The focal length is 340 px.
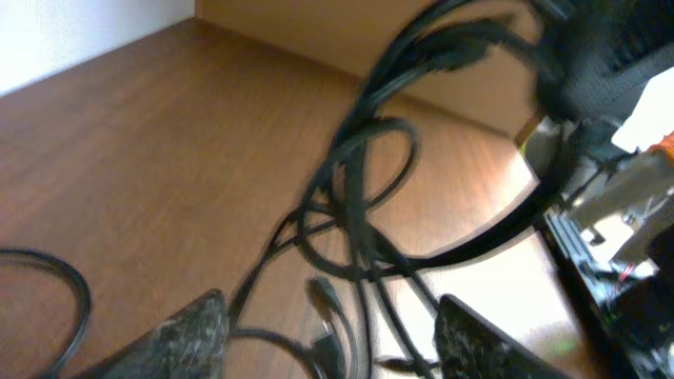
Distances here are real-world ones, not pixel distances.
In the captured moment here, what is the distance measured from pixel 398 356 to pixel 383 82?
0.269 m

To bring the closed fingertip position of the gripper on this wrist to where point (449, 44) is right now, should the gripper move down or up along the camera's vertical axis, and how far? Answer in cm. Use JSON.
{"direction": "up", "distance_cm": 7.9}

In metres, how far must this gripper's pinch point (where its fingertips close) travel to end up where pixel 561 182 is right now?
0.084

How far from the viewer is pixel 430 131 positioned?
696 mm

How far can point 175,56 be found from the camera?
0.600 m

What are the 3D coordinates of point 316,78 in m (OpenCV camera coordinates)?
(-0.045, -0.238, 0.724)

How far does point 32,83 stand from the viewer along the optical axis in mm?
428

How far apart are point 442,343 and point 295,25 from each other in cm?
80.9

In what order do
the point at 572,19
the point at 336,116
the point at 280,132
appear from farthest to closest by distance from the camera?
1. the point at 336,116
2. the point at 280,132
3. the point at 572,19

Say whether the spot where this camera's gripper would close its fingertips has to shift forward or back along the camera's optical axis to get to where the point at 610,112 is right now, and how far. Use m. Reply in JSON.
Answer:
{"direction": "forward", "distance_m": 0.019}

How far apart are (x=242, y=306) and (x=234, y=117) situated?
1.039 feet

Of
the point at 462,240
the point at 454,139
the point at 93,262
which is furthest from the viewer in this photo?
the point at 454,139

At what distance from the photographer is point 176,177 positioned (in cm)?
38.3

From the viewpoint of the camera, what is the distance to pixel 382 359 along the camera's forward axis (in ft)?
0.974

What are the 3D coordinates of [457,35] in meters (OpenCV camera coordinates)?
(0.037, -0.048, 0.105)

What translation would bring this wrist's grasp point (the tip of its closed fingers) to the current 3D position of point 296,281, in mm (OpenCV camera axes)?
(-39, 54, 234)

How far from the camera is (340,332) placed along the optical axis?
304 millimetres

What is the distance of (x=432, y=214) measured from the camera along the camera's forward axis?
0.482 m

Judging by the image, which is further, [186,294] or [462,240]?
[462,240]

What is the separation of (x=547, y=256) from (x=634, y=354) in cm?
15.5

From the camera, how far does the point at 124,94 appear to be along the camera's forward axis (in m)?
0.471

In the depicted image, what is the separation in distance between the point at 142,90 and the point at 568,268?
0.657 meters

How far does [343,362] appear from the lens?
28.3cm

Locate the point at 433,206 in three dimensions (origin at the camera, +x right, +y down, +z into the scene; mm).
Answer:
(139, 24, 496)

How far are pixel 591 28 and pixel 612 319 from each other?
0.419 metres

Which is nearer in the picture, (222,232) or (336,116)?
(222,232)

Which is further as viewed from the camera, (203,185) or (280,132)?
(280,132)
